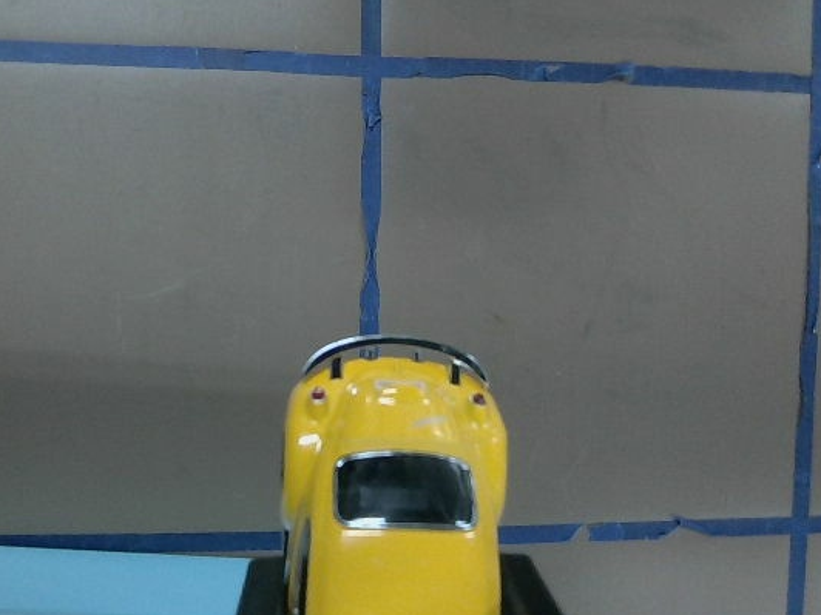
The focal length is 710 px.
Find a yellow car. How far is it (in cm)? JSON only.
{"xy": [395, 447], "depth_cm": 13.9}
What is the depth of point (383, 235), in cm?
35.9
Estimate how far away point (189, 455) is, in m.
0.358
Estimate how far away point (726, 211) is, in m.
0.374
